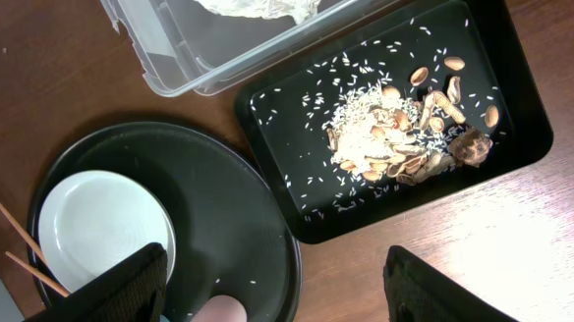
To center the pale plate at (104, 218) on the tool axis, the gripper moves 22.2 cm left and 18.8 cm down.
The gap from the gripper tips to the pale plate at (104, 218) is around 39.2 cm.
